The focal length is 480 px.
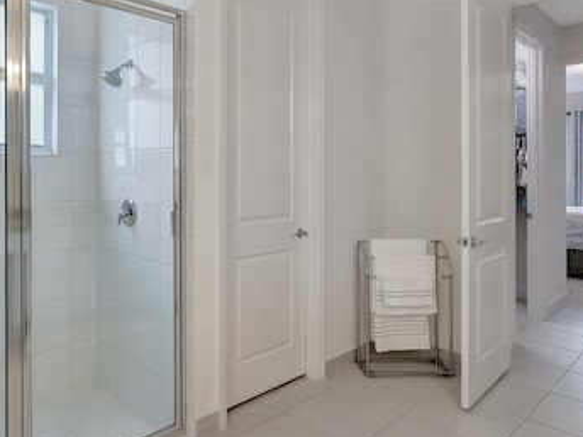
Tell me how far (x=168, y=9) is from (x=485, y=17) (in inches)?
69.4

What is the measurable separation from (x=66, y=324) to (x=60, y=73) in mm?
1204

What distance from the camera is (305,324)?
2970 millimetres

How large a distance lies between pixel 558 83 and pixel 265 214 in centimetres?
339

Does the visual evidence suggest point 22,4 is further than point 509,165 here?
No

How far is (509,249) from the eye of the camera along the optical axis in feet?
10.9

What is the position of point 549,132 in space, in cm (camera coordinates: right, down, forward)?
(218, -76, 440)

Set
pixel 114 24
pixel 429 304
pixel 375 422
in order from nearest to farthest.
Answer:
1. pixel 114 24
2. pixel 375 422
3. pixel 429 304

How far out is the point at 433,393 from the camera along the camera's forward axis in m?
2.87

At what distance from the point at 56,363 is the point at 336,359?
1.69 m

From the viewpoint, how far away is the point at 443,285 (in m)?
3.32

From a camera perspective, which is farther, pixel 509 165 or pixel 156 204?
pixel 509 165

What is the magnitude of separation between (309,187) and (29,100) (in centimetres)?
161

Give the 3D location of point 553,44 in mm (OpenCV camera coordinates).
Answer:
(2300, -1577, 4524)

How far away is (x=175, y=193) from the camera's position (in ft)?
7.36

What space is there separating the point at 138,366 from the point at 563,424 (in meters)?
2.12

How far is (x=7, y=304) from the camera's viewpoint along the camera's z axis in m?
1.79

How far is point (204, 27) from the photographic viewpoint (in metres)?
2.15

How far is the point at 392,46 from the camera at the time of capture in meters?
3.33

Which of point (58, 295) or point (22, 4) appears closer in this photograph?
point (22, 4)

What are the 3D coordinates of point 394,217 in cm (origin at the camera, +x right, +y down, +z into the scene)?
(68, -2, 343)

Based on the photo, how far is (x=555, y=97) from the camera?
452 cm

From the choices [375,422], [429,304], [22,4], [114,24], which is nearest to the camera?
[22,4]
